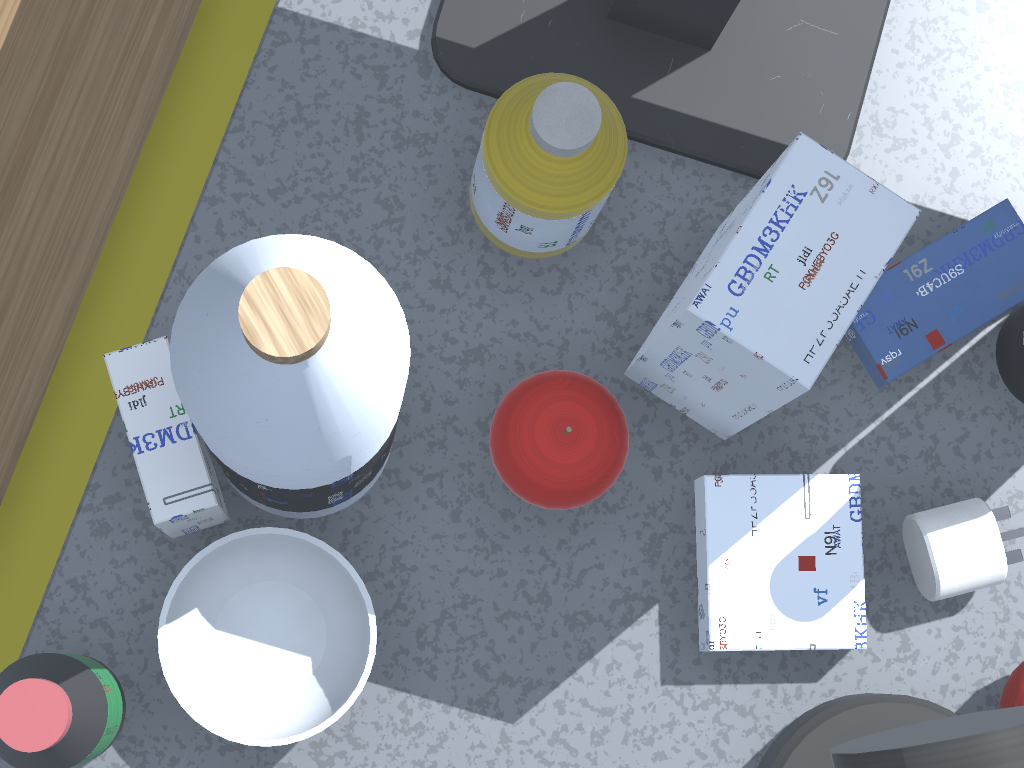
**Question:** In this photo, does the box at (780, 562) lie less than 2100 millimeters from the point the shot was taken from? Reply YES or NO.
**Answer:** YES

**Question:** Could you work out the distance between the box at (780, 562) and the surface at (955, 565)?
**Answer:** Around 83 millimeters.

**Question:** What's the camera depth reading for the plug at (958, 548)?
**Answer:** I'd say 912 millimeters.

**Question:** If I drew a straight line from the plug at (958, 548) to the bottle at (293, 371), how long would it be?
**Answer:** Around 400 millimeters, point to point.

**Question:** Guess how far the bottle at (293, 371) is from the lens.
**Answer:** 647 millimeters, roughly.

